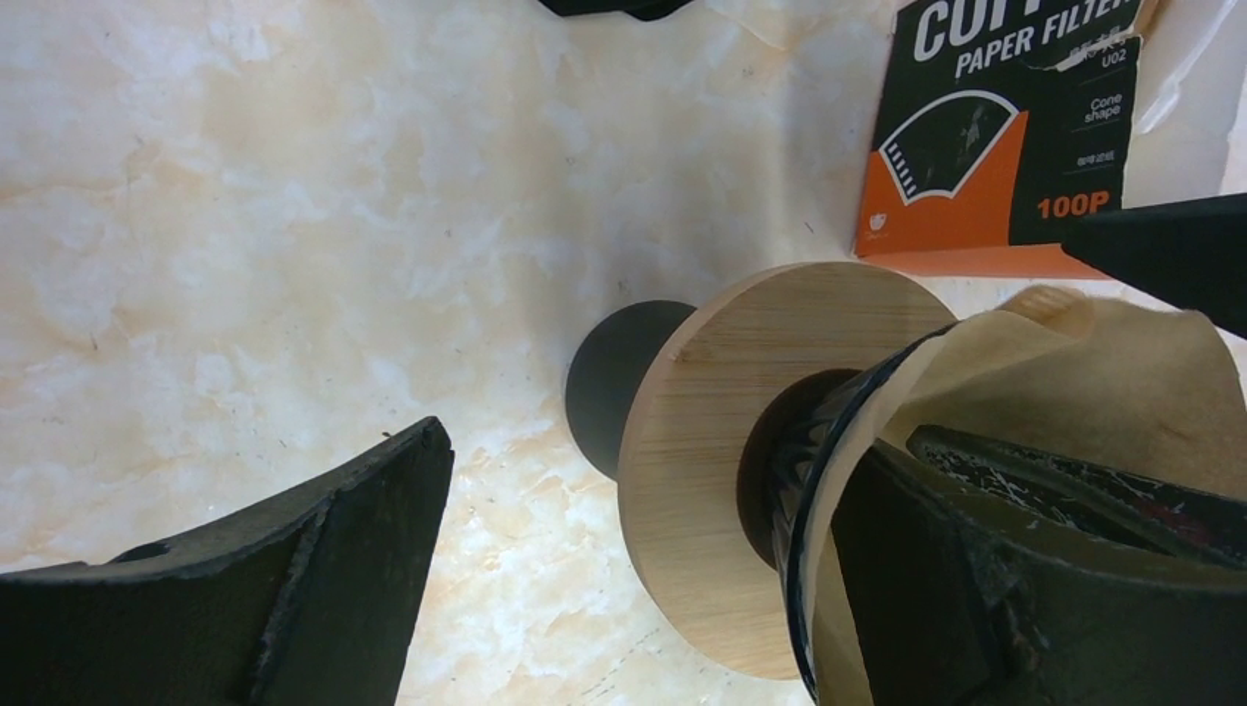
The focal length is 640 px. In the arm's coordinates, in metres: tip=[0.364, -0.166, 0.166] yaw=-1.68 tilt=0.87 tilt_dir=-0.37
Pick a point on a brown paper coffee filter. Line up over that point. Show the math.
Brown paper coffee filter: pixel (1088, 378)
Going straight down, the gripper lands at: (621, 428)
Error right in the picture ~ 0.085 m
Error up in the picture ~ 0.015 m
Picture right, in the arm's axes = (cos(yaw), sin(yaw)) = (cos(-1.68), sin(-1.68)) = (-0.109, -0.994)
Picture up, in the arm's axes = (-sin(yaw), cos(yaw)) = (0.994, -0.109)
Move = error right * picture right + error up * picture up = 0.085 * (-0.109, -0.994) + 0.015 * (0.994, -0.109) = (0.006, -0.086) m
New position = tip + move = (0.364, -0.166) + (0.006, -0.086) = (0.370, -0.252) m
Distance to move = sqrt(0.006**2 + (-0.086)**2) = 0.086 m
Lined up before moving (within 0.02 m)? 0.086 >= 0.02, so no
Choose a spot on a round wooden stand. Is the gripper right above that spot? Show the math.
Round wooden stand: pixel (816, 316)
Going straight down, the gripper lands at: (621, 428)
Error right in the picture ~ 0.053 m
Error up in the picture ~ 0.029 m
Picture right, in the arm's axes = (cos(yaw), sin(yaw)) = (cos(-1.68), sin(-1.68)) = (-0.109, -0.994)
Picture up, in the arm's axes = (-sin(yaw), cos(yaw)) = (0.994, -0.109)
Move = error right * picture right + error up * picture up = 0.053 * (-0.109, -0.994) + 0.029 * (0.994, -0.109) = (0.023, -0.056) m
New position = tip + move = (0.364, -0.166) + (0.023, -0.056) = (0.387, -0.222) m
Distance to move = sqrt(0.023**2 + (-0.056)**2) = 0.061 m
Lined up (within 0.02 m)? 0.061 >= 0.02, so no
